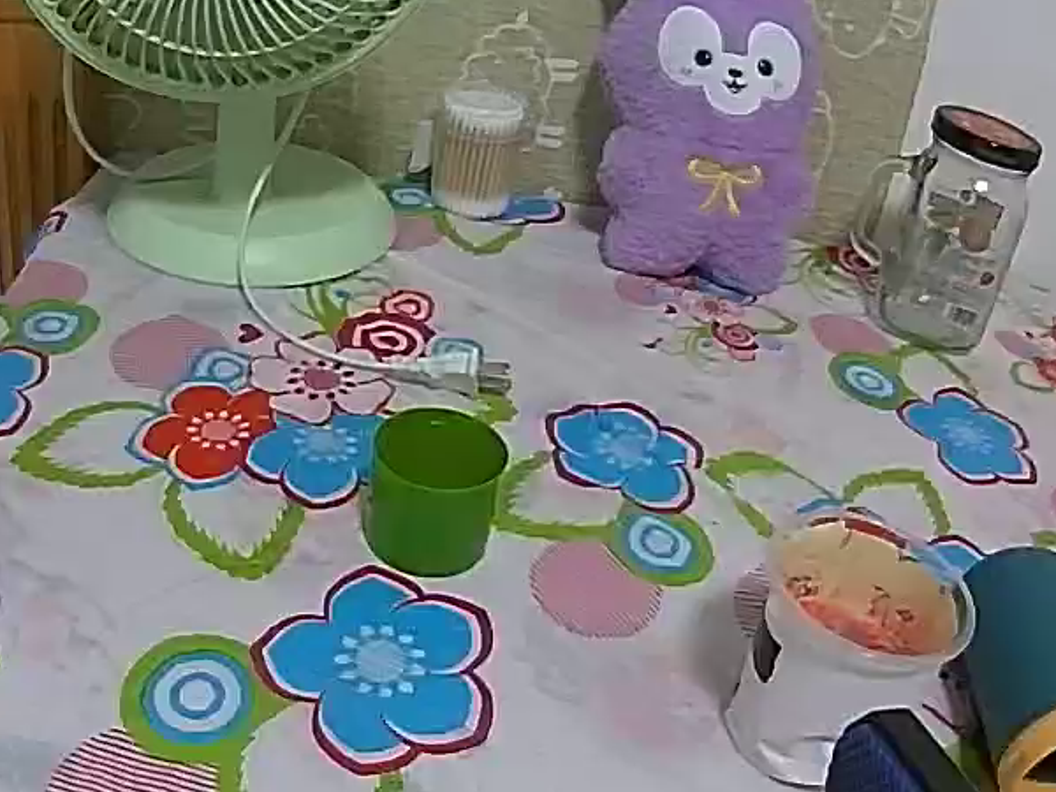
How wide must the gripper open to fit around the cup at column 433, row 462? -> Approx. 49 millimetres.
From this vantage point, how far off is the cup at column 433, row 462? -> Approx. 428 millimetres.
